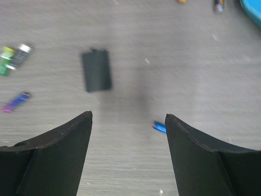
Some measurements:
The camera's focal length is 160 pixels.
(1) How far left or right should I steer the arm to line up with the blue battery at x=159, y=126?
Solution: Looks like 4.1 cm to the right.
(2) On which side, left or right, of the fingers is the small flat black cover at x=96, y=76?
Solution: Left!
(3) How far forward of the tool tip is the blue battery at x=159, y=126, along the tool axis?
Solution: The blue battery at x=159, y=126: 2.9 cm.
